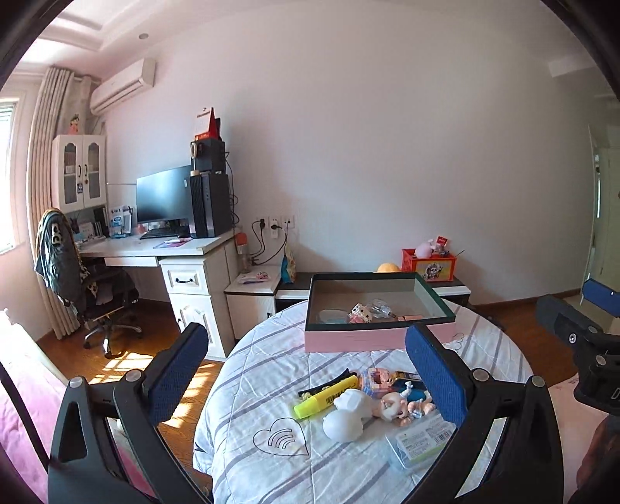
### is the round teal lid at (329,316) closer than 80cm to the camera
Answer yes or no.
Yes

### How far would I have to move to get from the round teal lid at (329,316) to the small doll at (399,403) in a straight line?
My estimate is 23cm.

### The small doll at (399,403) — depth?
It's 24cm away.

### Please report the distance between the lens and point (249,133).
It's 143cm away.

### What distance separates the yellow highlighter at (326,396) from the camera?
Around 28cm.

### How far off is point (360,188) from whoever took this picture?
The depth is 146cm.

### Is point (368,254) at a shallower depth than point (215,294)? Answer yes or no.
No

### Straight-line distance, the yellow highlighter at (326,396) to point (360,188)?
I get 137cm.

